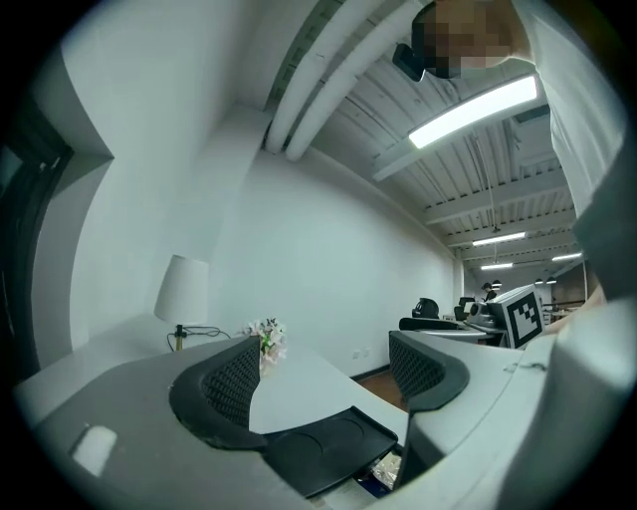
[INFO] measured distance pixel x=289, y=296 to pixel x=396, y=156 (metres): 1.92
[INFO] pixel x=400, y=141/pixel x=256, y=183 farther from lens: pixel x=400, y=141
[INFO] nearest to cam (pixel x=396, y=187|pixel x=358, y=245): pixel x=358, y=245
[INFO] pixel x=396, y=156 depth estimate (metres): 1.47
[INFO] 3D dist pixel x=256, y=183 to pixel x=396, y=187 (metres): 2.13
